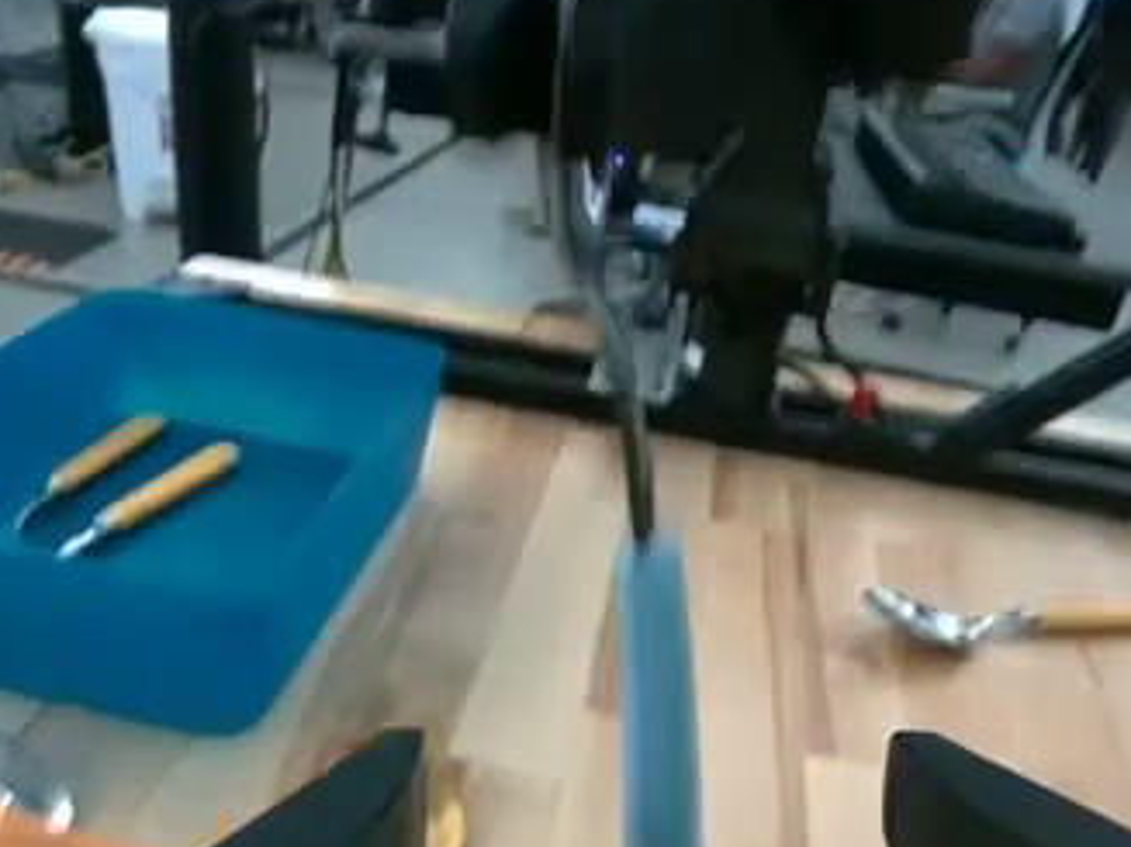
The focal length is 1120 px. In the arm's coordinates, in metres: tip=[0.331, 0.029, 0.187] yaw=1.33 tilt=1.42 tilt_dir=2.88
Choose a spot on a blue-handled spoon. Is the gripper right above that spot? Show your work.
Blue-handled spoon: pixel (662, 796)
Where the gripper would land: below the picture
Error right in the picture ≈ 0.004 m
Error up in the picture ≈ 0.016 m
Picture right, in the arm's axes = (cos(yaw), sin(yaw)) = (cos(1.33), sin(1.33)) = (0.238, 0.971)
Picture up, in the arm's axes = (-sin(yaw), cos(yaw)) = (-0.971, 0.238)
Move = error right × picture right + error up × picture up = 0.004 × (0.238, 0.971) + 0.016 × (-0.971, 0.238) = (-0.015, 0.008) m
Goal = tip + move = (0.331, 0.029) + (-0.015, 0.008) = (0.316, 0.037) m
Length of the move = √((-0.015)² + 0.008²) = 0.017 m
Lined up (within 0.02 m)? 0.017 < 0.02, so yes
